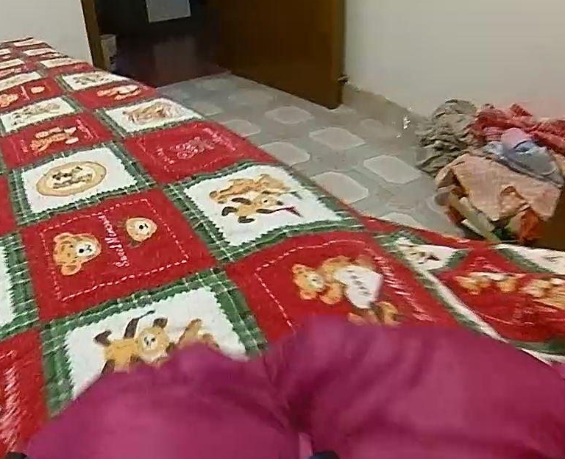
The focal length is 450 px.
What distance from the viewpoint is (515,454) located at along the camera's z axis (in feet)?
0.386

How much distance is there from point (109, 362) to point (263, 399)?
7.8 centimetres

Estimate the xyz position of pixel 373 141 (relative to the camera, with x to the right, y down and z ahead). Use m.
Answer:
(0.335, -0.324, 1.619)

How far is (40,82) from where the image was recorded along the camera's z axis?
537 millimetres

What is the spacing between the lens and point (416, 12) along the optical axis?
1.646 m

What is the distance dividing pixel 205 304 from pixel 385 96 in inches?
76.16

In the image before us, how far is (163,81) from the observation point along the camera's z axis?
212.3 centimetres

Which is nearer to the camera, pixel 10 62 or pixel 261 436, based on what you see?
pixel 261 436

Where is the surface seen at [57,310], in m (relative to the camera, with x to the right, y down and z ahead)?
(-0.110, 0.037, 0.202)

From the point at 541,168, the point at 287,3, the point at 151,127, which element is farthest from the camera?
the point at 287,3

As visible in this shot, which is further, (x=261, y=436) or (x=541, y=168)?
(x=541, y=168)

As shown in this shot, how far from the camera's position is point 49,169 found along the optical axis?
1.061 ft

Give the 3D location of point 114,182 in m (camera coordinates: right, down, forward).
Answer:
(-0.115, -0.036, 0.304)

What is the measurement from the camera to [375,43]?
188.9cm

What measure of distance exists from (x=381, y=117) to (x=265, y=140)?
1.946 ft

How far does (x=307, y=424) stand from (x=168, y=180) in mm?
215

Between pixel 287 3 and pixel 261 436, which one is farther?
pixel 287 3

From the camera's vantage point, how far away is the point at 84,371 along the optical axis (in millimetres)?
171

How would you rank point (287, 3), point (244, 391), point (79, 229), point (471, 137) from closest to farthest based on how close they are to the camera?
point (244, 391) → point (79, 229) → point (471, 137) → point (287, 3)

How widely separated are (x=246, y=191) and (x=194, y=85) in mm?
1955

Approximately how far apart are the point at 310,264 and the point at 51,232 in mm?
157

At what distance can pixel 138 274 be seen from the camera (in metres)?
0.226

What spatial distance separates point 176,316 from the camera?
0.202 meters
